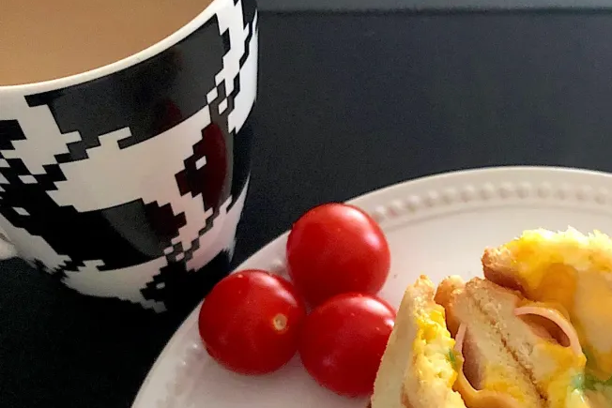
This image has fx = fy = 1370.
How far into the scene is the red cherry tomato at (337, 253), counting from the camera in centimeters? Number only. 35.4
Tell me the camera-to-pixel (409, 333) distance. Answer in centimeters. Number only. 31.7
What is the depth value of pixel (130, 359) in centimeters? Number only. 36.3
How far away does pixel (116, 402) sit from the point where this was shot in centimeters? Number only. 35.6
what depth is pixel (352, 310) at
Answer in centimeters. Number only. 34.9
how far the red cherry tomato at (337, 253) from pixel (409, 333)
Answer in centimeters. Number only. 4.7
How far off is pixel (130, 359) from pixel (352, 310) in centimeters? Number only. 6.2
